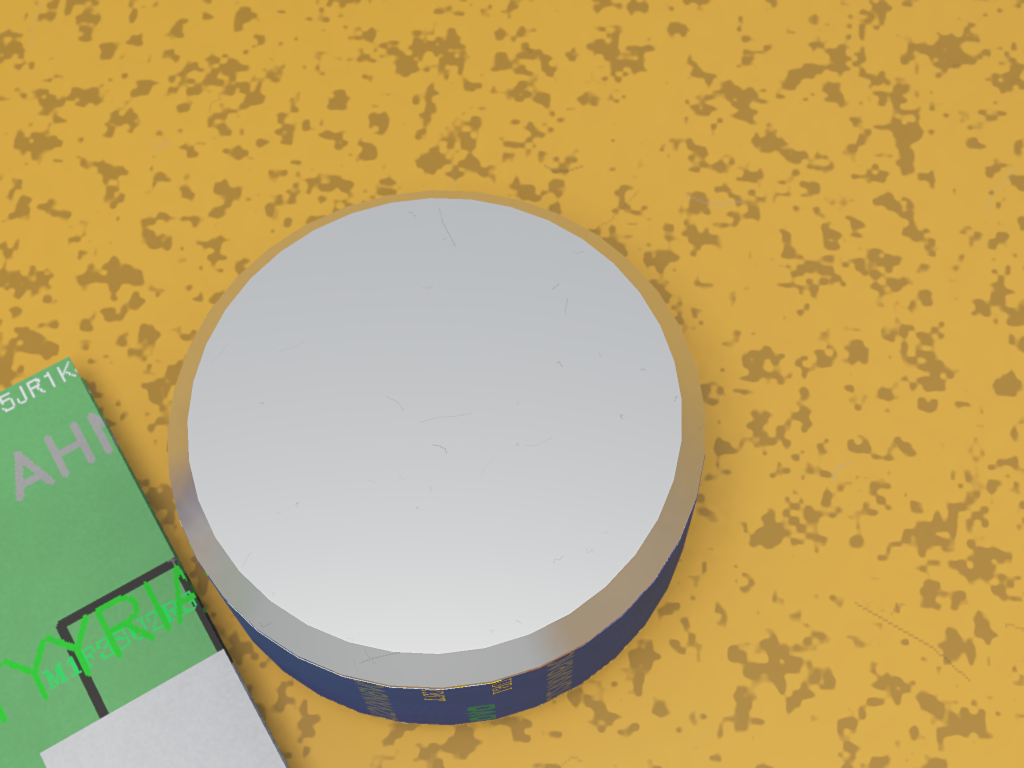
<question>Please tell me the depth of the spot at x=477, y=674 as seen from the camera. Answer in centimetres. Roughly is fine. Leave out the unit.</question>
<answer>22</answer>
<question>For the spot at x=259, y=757 and the spot at x=276, y=130, which is farther from the camera?</question>
<answer>spot at x=276, y=130</answer>
<question>In this picture, how far from the camera is the can @ x=439, y=454 (centimetres)? Roughly is fine. Leave out the unit.</question>
<answer>23</answer>
<question>distance the spot at x=65, y=572 and the spot at x=461, y=255
Answer in centimetres. Roughly is fine. Leave out the unit.</question>
<answer>8</answer>
